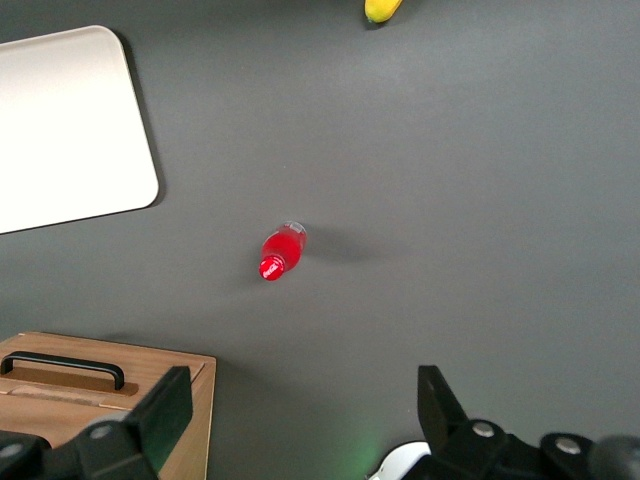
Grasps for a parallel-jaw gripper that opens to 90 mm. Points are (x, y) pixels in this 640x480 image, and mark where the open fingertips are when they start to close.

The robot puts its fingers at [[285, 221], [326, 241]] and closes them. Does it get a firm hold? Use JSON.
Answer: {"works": false, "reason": "misses"}

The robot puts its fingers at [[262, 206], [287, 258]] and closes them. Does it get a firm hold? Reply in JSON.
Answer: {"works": false, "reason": "finger_hits_object"}

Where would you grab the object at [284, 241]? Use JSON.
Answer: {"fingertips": [[259, 247], [298, 268]]}

